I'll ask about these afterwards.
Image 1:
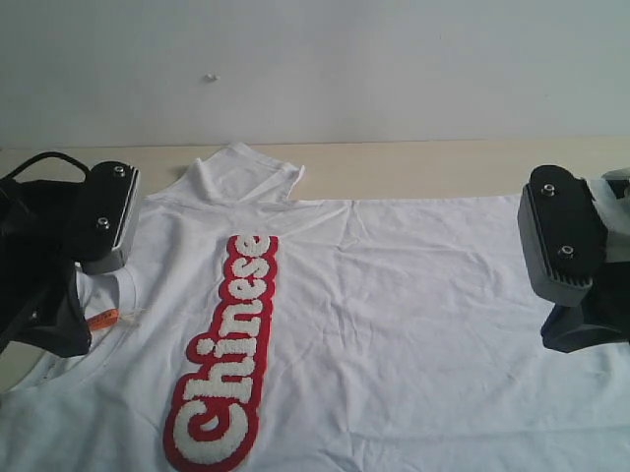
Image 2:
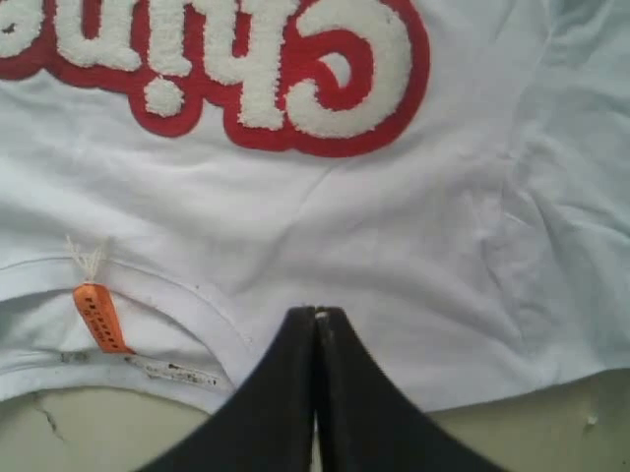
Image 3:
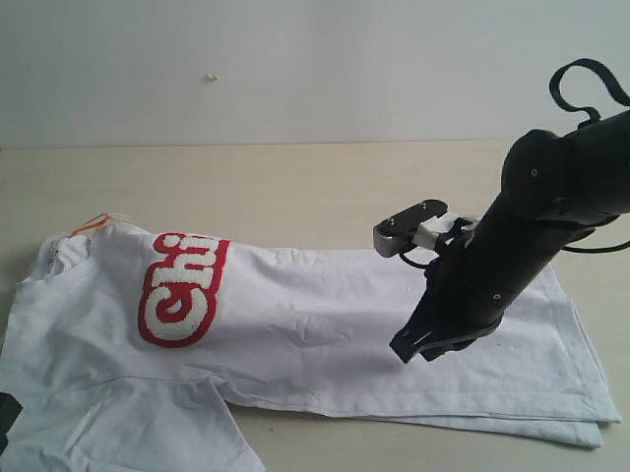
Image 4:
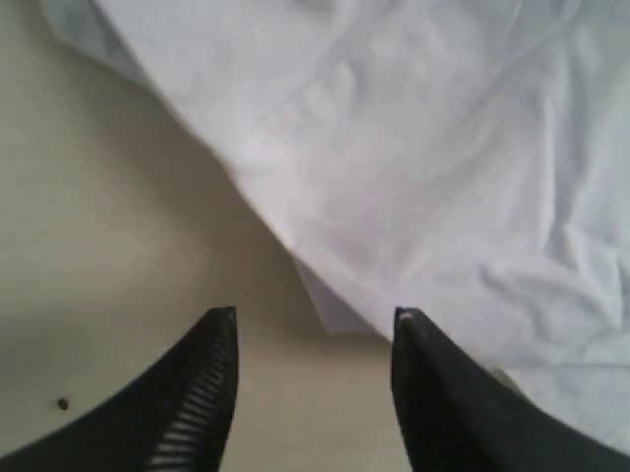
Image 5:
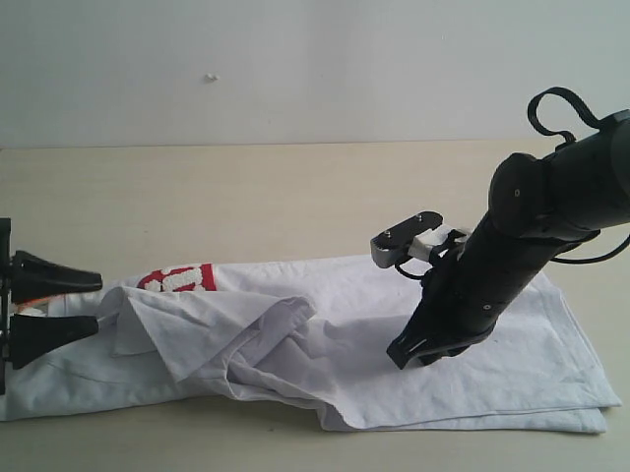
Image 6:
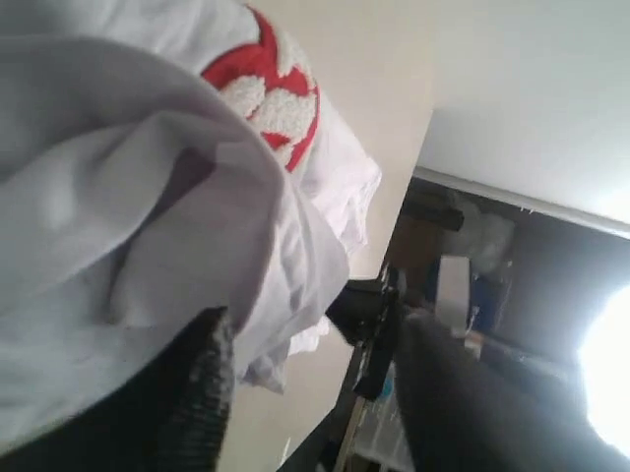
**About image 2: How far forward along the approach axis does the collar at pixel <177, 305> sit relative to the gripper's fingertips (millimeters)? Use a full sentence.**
Along where the gripper points, the separation between its tips and the collar at pixel <177, 305> is 140 millimeters.

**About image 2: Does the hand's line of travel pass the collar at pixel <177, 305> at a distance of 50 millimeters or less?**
No

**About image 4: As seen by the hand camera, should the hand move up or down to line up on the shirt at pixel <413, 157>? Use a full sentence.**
To face the shirt at pixel <413, 157> head-on, the arm should shift in its camera frame up.

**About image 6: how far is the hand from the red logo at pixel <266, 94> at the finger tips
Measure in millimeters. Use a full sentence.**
The red logo at pixel <266, 94> lies roughly 94 millimeters from the fingertips.

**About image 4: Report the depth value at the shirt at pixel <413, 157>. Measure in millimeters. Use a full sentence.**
The camera is separated from the shirt at pixel <413, 157> by 154 millimeters.

